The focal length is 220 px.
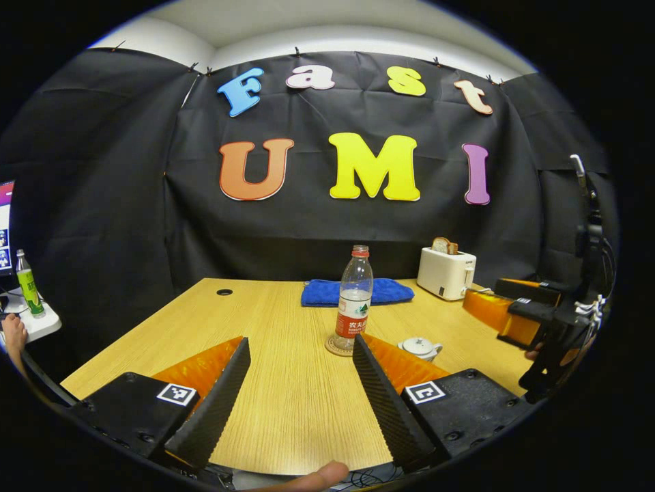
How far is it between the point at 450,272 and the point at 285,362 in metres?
0.532

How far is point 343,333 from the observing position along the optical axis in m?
0.363

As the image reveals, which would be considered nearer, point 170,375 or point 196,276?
point 170,375

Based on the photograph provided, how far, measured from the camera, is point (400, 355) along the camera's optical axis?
113mm

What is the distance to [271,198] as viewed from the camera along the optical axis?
0.765m

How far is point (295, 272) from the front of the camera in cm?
80.5

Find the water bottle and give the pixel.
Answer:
(355, 301)

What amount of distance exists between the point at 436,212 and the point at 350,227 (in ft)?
1.153

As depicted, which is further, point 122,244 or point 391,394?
point 122,244

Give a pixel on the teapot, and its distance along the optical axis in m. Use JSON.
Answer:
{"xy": [421, 348], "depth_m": 0.266}

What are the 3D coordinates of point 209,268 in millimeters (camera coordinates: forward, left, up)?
(782, 471, -100)

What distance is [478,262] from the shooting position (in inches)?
29.65

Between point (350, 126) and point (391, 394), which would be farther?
point (350, 126)

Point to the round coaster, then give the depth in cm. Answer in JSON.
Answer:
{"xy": [340, 347], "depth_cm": 36.7}

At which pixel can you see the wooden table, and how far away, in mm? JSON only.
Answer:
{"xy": [285, 383], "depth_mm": 263}

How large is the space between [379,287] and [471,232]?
50.2 centimetres

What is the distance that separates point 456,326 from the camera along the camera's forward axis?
43.2 cm

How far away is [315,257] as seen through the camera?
31.36 inches

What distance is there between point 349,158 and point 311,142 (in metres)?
0.166

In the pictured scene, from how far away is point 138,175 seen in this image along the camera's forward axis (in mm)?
558

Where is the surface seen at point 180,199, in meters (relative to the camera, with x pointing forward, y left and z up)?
(0.724, 0.590, 0.221)
